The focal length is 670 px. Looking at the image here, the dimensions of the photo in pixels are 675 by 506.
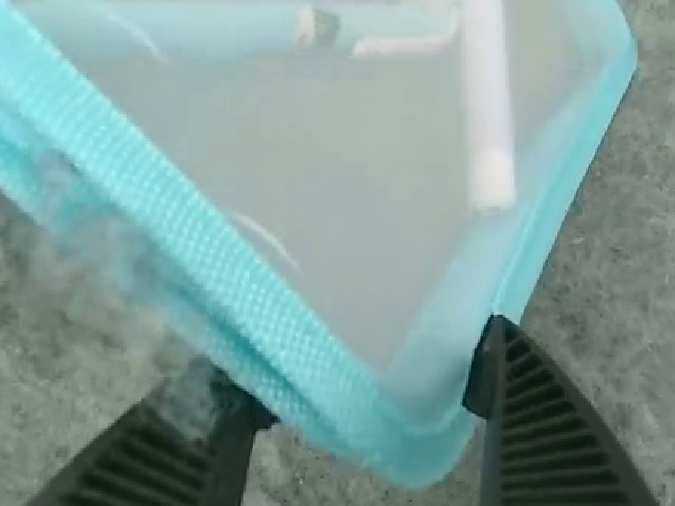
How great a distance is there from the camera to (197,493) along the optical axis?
90 mm

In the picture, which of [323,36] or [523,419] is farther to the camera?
[323,36]

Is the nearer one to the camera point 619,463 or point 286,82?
point 619,463

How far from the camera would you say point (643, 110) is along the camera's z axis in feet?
0.789

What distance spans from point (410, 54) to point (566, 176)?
0.056m

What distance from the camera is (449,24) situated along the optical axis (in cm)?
18.2

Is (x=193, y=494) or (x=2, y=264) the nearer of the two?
(x=193, y=494)

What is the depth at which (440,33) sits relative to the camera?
0.595ft

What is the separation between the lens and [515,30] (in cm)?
18.8

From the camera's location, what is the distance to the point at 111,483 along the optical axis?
88 mm

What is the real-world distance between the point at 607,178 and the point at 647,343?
58 mm

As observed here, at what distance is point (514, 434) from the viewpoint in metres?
0.099

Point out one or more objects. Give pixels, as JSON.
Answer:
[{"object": "pouch", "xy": [301, 148]}]

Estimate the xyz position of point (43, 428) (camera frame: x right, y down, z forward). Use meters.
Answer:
(-0.082, 0.049, 0.189)

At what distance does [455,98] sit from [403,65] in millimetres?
17

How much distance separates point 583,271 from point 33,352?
17.4 centimetres

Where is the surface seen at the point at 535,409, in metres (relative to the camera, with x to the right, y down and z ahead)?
(0.031, 0.024, 0.104)

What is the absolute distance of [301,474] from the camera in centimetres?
19.9
